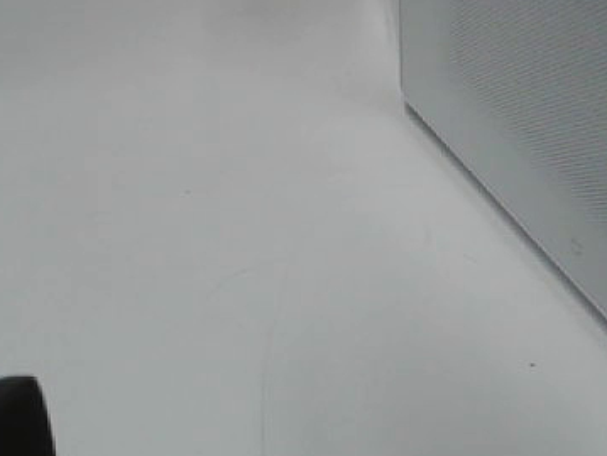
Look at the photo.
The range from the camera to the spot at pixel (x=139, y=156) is 55.1 cm.
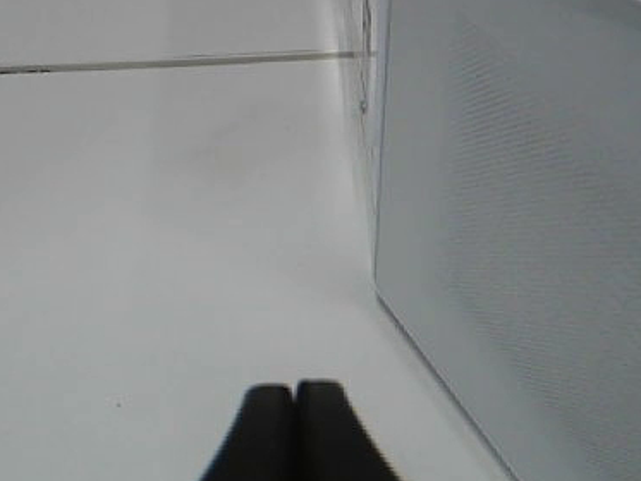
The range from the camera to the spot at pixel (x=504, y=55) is 28.8 cm.
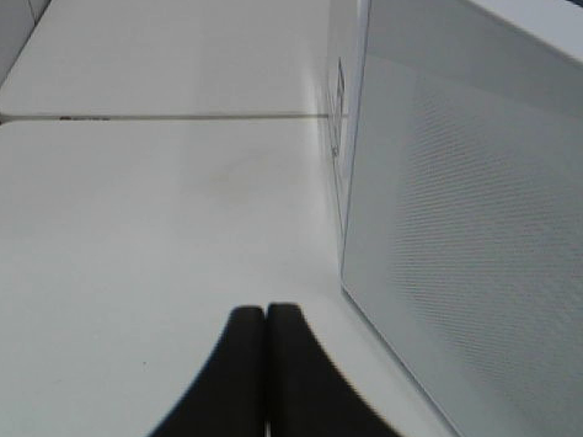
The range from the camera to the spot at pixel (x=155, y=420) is 38.1 cm.
